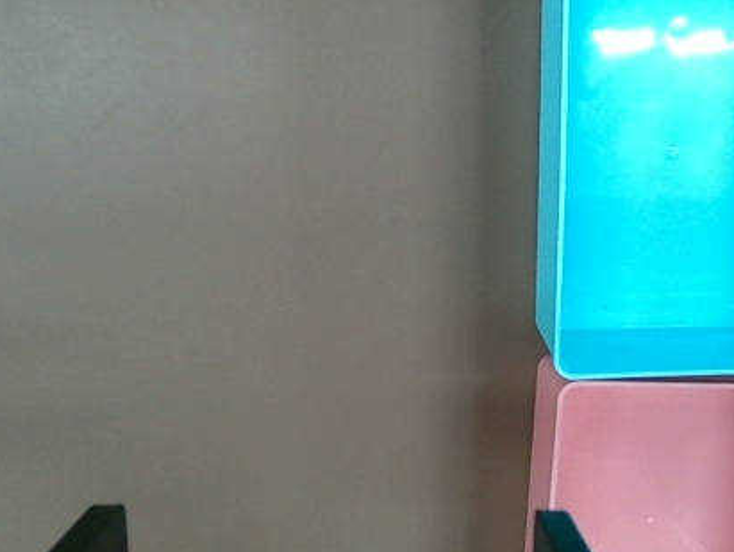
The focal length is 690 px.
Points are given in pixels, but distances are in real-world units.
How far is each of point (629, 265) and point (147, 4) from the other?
44.7 centimetres

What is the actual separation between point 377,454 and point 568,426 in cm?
17.0

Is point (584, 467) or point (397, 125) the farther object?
point (584, 467)

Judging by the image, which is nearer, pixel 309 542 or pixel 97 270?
pixel 97 270

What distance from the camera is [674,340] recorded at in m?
0.557

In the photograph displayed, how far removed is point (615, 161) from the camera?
1.846 feet

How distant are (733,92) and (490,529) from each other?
1.409 ft

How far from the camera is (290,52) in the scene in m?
0.552

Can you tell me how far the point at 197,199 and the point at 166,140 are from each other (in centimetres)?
5.3

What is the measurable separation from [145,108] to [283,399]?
26.8cm

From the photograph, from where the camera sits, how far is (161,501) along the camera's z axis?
2.038 ft

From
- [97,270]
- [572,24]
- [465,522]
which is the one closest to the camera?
[572,24]

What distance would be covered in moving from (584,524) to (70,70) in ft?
1.926

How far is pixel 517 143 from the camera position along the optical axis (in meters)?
0.563

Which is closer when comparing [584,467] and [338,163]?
[338,163]

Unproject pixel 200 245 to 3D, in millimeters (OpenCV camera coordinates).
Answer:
(-138, -25, 580)

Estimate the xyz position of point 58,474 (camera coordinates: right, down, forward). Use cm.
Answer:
(-27.4, 17.6, 61.7)

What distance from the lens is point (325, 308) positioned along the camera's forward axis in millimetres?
589

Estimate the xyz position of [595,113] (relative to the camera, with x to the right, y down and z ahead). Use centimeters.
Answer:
(18.6, -13.2, 55.6)

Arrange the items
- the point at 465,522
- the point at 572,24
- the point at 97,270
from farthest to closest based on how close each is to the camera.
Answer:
the point at 465,522
the point at 97,270
the point at 572,24

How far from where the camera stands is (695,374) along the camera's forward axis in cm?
49.4

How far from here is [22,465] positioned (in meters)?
0.616

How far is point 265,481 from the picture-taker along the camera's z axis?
2.024ft
